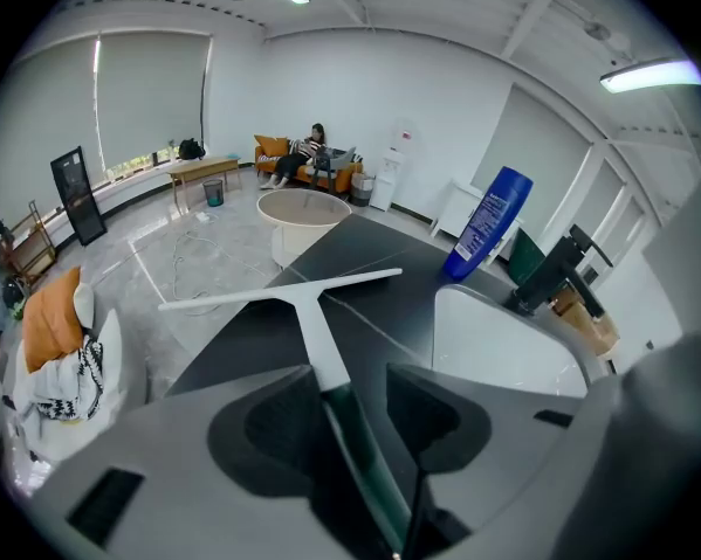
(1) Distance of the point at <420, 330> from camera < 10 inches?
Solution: yes
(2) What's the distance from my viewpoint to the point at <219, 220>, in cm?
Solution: 146.3 centimetres
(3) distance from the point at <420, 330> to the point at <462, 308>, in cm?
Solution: 10.3 centimetres
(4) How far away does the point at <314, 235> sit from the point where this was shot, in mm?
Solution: 925 millimetres
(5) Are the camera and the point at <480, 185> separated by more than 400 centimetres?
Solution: no
